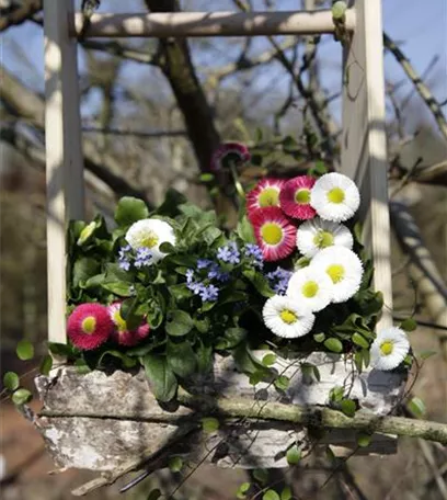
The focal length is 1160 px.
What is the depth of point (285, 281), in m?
0.89
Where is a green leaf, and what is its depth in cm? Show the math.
Location: (160, 377)
Opposite edges: (150, 354), (170, 399)
Size in the image = sqrt((170 - 150)^2 + (399 - 354)^2) = 49 px
Actual size ≈ 3.6 cm
Depth = focal length * actual size / size in the image = 1160 * 3.6 / 49 = 85.2 cm
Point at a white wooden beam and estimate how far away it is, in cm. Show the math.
Location: (209, 24)
Opposite edges: (76, 26), (354, 22)
Size in the image = sqrt((354 - 76)^2 + (26 - 22)^2) = 278 px
Actual size ≈ 23.3 cm
Depth = focal length * actual size / size in the image = 1160 * 23.3 / 278 = 97.2 cm
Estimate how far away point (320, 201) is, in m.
0.90
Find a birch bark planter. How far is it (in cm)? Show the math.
Location: (151, 428)
Opposite edges: (36, 424), (401, 395)
Size in the image = sqrt((401 - 36)^2 + (424 - 395)^2) = 366 px
Actual size ≈ 27.6 cm
Depth = focal length * actual size / size in the image = 1160 * 27.6 / 366 = 87.5 cm
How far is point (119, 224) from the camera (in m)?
0.94
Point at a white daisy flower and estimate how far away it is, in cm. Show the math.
Location: (322, 236)
Opposite edges: (297, 238), (352, 235)
Size in the image = sqrt((352 - 297)^2 + (238 - 235)^2) = 55 px
Actual size ≈ 4.3 cm
Depth = focal length * actual size / size in the image = 1160 * 4.3 / 55 = 90.7 cm
